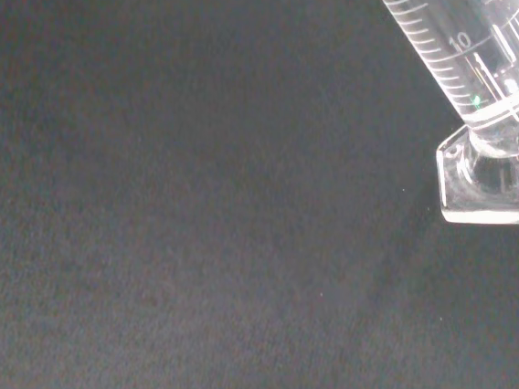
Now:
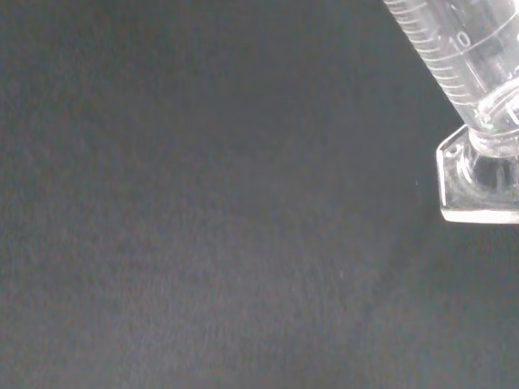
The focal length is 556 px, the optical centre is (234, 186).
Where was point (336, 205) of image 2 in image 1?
[313, 214]
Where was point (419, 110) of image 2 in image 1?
[405, 106]
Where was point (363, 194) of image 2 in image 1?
[343, 201]
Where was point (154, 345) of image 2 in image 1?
[107, 378]
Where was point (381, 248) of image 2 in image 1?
[366, 264]
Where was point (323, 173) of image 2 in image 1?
[297, 179]
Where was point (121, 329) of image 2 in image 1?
[67, 359]
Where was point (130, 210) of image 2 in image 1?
[75, 221]
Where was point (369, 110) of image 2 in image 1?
[348, 107]
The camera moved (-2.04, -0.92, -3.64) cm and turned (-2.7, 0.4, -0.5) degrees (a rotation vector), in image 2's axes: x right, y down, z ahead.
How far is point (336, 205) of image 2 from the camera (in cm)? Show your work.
Match in image 1: (313, 214)
Lens distortion: small
Without the rotation = (313, 214) rotated by (2.7, -0.4, 0.5) degrees = (309, 188)
Disparity in x = 309 - 336 = -27 px
Pixels from centre = 309 - 234 = 75 px
Depth = (focal length * move right - pixels from centre * move ahead) / disparity = (556 * (-2.04) - 75 * (-3.64)) / (-27) = (-1134.24 - (-273)) / (-27) = -861.24 / (-27) = 31.9 cm
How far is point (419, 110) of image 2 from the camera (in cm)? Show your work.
Match in image 1: (405, 106)
Lens distortion: small
Without the rotation = (405, 106) rotated by (2.7, -0.4, 0.5) degrees = (403, 81)
Disparity in y = 81 - 110 = -29 px
Pixels from centre = 81 - 186 = -105 px
Depth = (focal length * move down - pixels from centre * move ahead) / disparity = (556 * (-0.92) - (-105) * (-3.64)) / (-29) = (-511.52 - 382.2) / (-29) = -893.72 / (-29) = 30.8 cm
